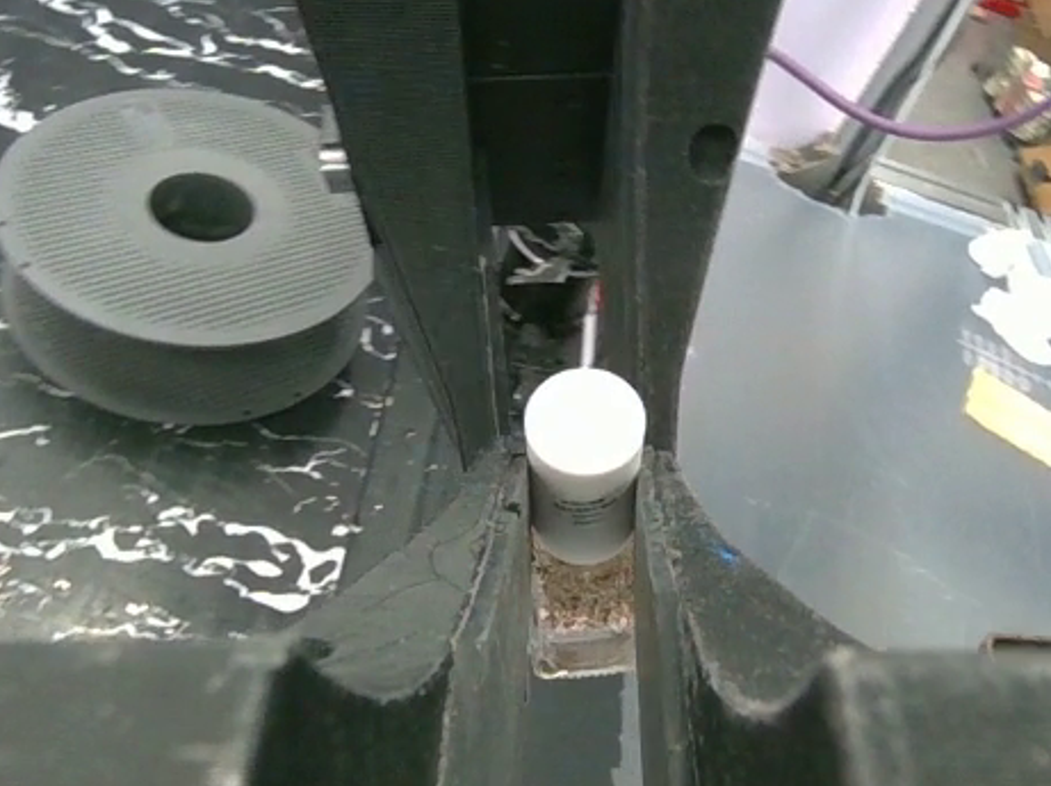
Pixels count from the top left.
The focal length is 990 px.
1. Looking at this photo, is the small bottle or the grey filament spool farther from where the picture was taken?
The grey filament spool is more distant.
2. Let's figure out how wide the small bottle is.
I'd say 1.4 cm.
